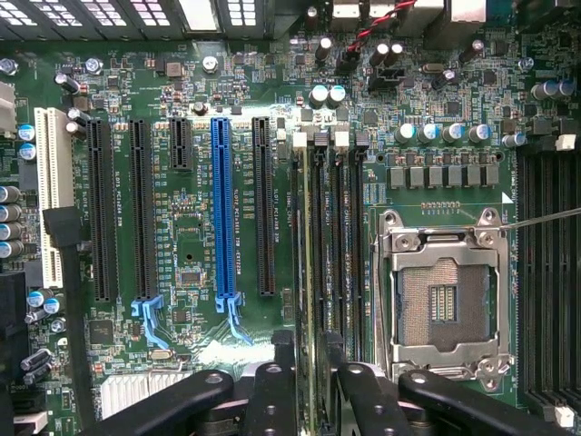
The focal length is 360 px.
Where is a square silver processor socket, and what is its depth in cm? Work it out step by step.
Location: (445, 294)
Endpoints: (378, 302), (508, 299)
Apparent span = sqrt((508 - 378)**2 + (302 - 299)**2) = 130 px
Real span ~ 7.4 cm
Distance from the camera = focal length * real span / apparent span = 360 * 7.4 / 130 = 20.5 cm
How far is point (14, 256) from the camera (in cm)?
18.1
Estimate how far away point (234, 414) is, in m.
0.09
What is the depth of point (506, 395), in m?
0.20
